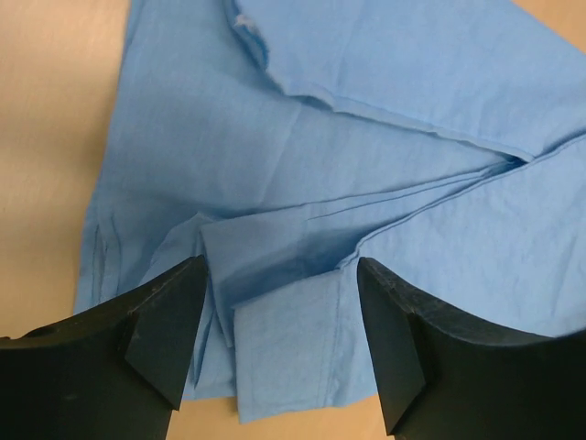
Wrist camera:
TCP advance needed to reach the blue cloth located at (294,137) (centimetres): 6
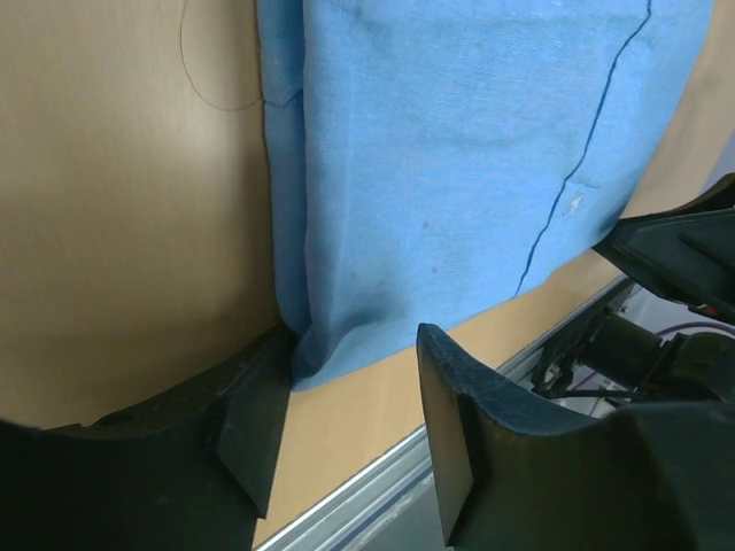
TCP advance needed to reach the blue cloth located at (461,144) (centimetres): 4
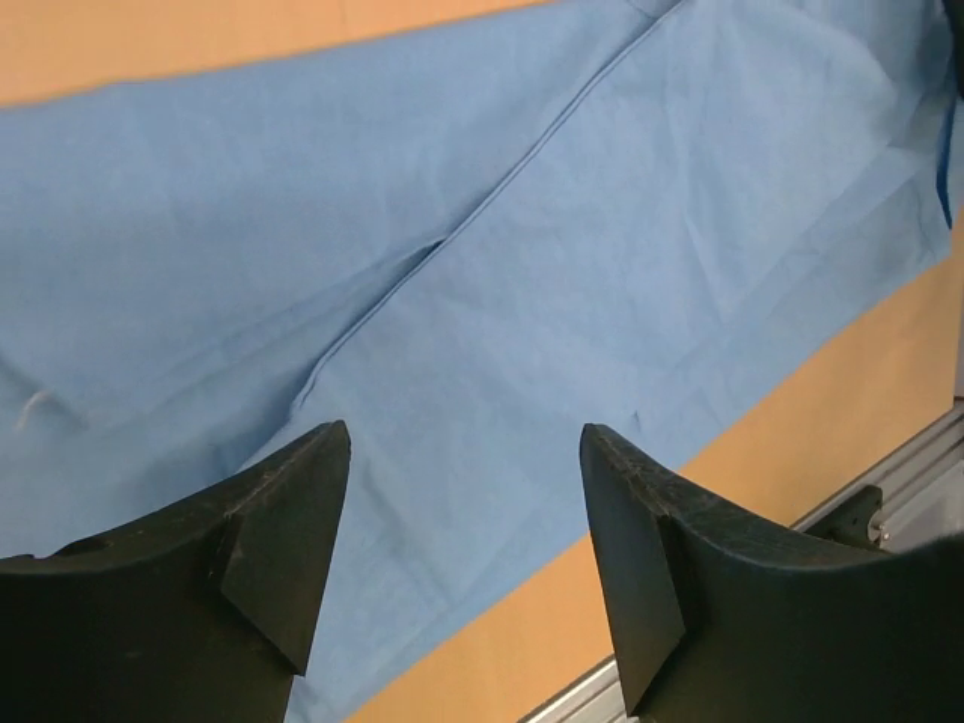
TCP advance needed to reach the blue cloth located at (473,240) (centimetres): 11
